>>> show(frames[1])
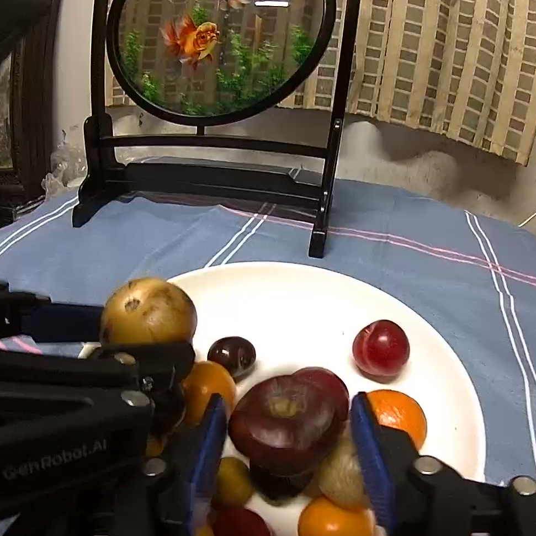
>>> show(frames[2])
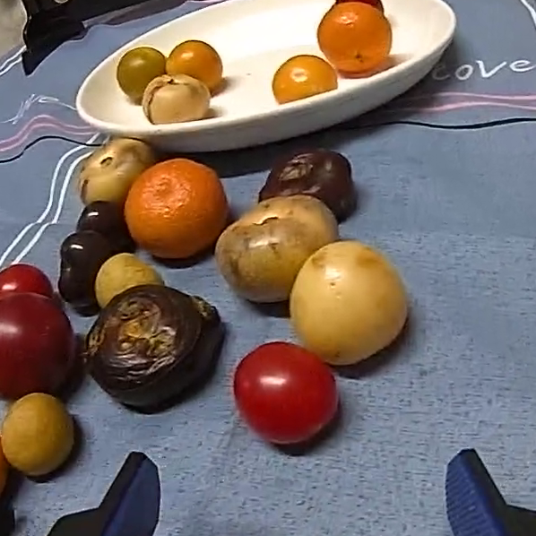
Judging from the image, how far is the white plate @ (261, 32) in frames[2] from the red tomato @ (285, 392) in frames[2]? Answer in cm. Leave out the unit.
35.8
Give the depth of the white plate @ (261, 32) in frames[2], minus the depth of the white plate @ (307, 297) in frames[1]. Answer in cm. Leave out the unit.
12.8
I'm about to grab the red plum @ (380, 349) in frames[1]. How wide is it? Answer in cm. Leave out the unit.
3.9
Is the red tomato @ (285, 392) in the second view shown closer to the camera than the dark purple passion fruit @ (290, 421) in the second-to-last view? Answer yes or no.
no
